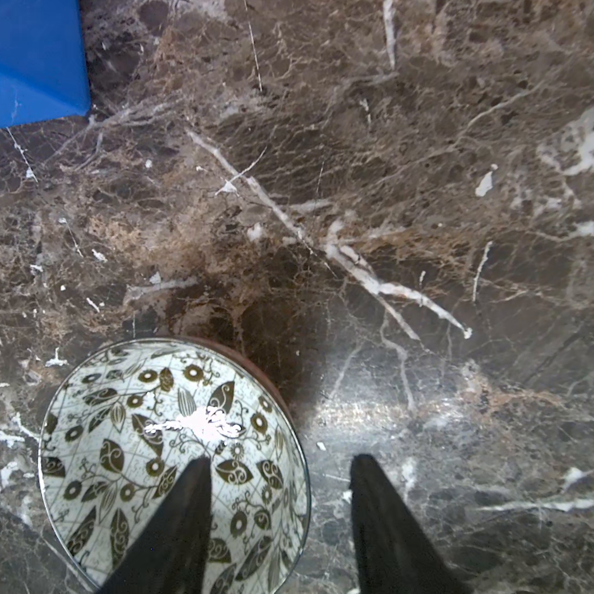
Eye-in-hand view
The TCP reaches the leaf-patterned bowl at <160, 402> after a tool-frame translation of 64 mm to the left, 58 mm down and 82 mm forward.
